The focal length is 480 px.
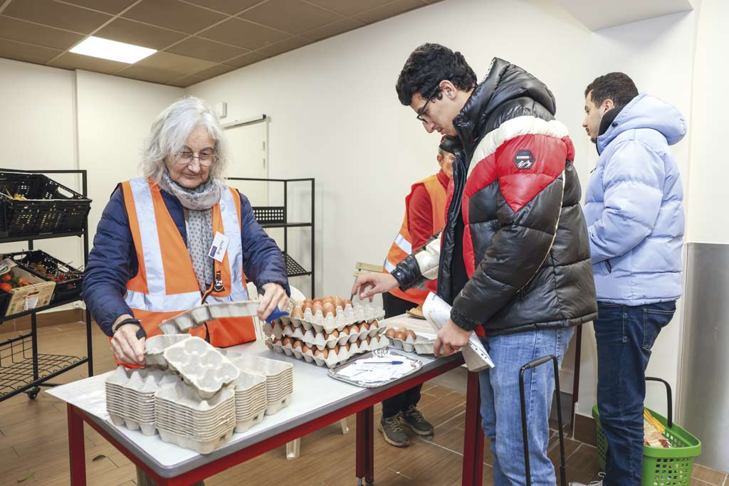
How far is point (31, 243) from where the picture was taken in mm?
3635

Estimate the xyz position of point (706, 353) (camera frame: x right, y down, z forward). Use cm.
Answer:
(169, 54, 238)

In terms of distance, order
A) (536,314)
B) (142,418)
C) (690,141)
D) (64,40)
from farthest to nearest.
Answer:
(64,40) > (690,141) > (536,314) > (142,418)

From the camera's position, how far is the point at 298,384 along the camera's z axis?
52.0 inches

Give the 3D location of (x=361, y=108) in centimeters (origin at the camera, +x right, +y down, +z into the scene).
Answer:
(-3, -112, 401)

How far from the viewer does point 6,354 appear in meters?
4.22

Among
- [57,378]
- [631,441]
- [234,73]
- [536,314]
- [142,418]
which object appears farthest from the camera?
[234,73]

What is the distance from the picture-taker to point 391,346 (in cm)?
167

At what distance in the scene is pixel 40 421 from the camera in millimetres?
2932

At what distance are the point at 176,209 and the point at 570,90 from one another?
2336 millimetres

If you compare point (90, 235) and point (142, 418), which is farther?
point (90, 235)

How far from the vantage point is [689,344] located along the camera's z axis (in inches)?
95.6

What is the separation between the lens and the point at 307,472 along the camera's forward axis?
234 cm

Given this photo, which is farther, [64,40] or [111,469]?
[64,40]

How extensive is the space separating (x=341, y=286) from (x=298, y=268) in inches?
18.5

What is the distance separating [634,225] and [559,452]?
1.39 metres

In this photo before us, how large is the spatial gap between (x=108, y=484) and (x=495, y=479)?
5.92ft

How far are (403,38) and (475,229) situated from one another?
2.75 meters

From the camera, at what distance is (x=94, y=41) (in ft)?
14.5

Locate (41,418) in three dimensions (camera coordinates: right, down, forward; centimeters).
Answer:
(-199, 109, 297)

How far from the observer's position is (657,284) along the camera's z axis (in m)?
1.90

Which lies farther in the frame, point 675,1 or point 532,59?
point 532,59

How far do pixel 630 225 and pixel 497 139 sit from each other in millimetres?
875
